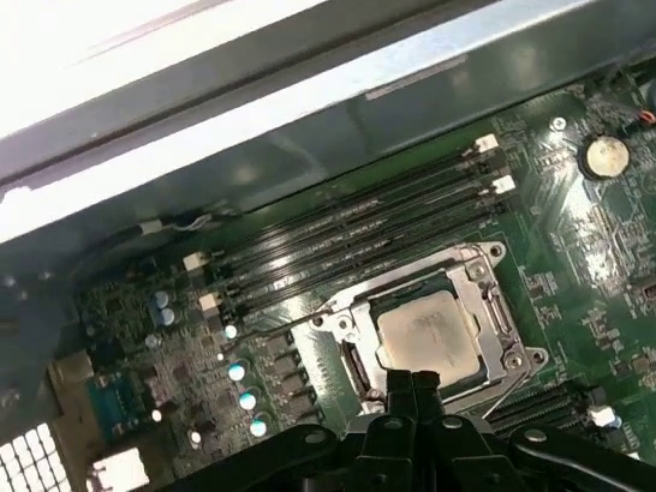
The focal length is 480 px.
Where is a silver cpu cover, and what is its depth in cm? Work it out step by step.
Location: (434, 312)
Endpoints: (347, 372), (507, 309)
Size in the image = sqrt((507 - 347)^2 + (372 - 309)^2) = 172 px
Physical size ≈ 8.3 cm
Distance = focal length * physical size / size in the image = 480 * 8.3 / 172 = 23.2 cm
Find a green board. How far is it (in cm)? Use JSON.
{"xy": [583, 239], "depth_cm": 23.2}
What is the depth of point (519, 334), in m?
0.231
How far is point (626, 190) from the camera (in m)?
0.232
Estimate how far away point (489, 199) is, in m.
0.230
